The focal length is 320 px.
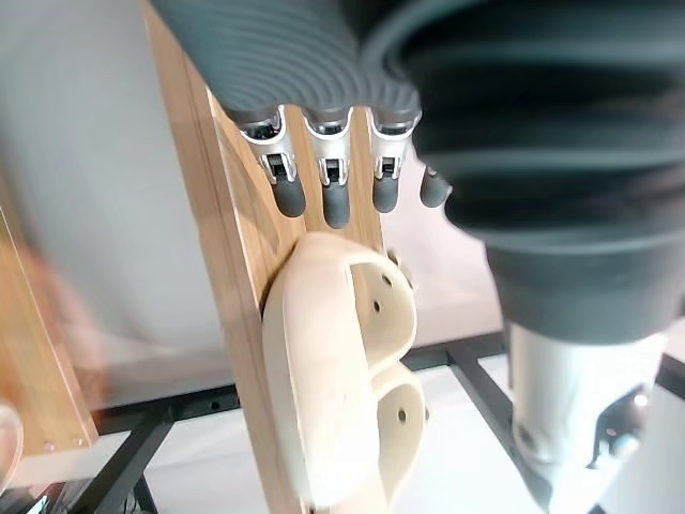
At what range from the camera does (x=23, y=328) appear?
12.83 inches

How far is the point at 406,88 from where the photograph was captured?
6.8 centimetres

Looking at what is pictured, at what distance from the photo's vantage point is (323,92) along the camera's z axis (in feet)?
0.234

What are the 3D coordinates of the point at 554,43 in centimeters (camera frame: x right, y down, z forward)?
(2.5, -2.7, 4.0)

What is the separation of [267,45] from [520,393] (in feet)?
0.282

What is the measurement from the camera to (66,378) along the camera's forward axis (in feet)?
1.148

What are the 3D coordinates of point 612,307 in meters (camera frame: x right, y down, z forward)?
(0.043, 0.007, 0.054)

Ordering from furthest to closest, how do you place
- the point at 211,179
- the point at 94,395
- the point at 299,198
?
1. the point at 94,395
2. the point at 299,198
3. the point at 211,179

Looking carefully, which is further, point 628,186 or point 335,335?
point 335,335

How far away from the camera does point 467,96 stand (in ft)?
0.162

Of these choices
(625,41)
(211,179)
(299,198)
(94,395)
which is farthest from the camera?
(94,395)

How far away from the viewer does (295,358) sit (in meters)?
0.105

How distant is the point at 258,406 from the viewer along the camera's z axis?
4.67 inches

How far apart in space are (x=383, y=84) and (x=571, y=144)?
3.8 centimetres

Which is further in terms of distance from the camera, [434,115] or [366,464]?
[366,464]

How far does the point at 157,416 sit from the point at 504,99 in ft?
1.525

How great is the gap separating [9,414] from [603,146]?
498 millimetres

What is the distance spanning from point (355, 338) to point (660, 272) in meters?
0.088

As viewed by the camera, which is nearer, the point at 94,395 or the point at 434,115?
the point at 434,115

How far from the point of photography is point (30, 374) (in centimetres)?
33.5

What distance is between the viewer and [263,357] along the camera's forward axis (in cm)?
11.4

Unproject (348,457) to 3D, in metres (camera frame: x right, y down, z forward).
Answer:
(-0.001, 0.060, 0.101)
